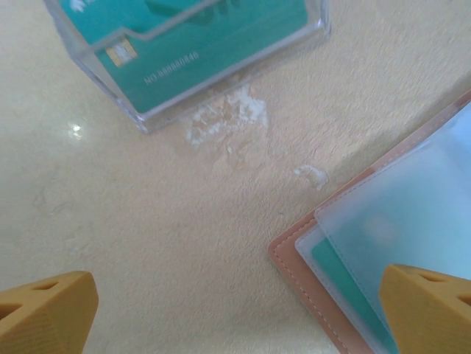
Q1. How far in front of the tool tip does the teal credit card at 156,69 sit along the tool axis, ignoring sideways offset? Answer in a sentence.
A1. Depth-wise, along the approach, the teal credit card at 156,69 lies in front of the fingers by 6.5 cm.

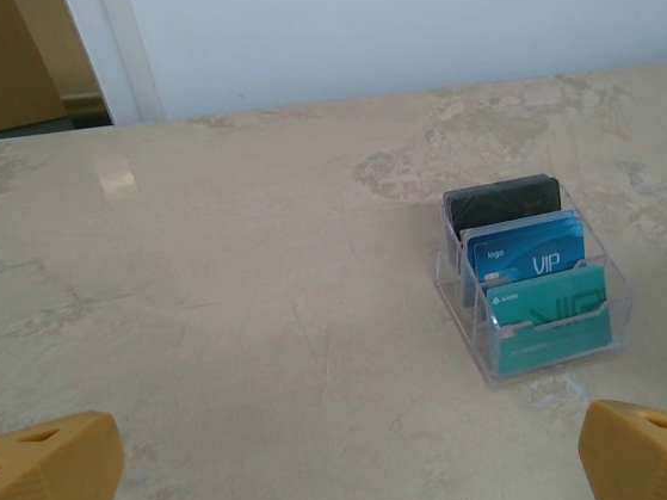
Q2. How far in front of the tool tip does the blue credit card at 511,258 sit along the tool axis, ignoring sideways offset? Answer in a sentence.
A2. Depth-wise, along the approach, the blue credit card at 511,258 lies in front of the fingers by 21.9 cm.

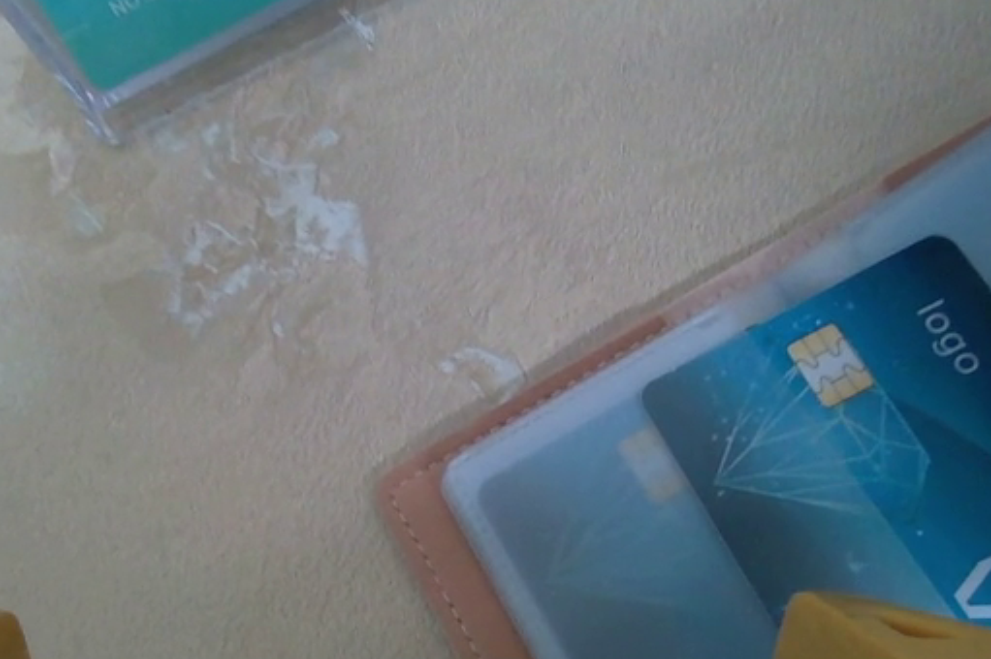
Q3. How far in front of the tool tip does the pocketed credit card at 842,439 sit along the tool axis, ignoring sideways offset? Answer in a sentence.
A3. Depth-wise, along the approach, the pocketed credit card at 842,439 lies in front of the fingers by 2.7 cm.

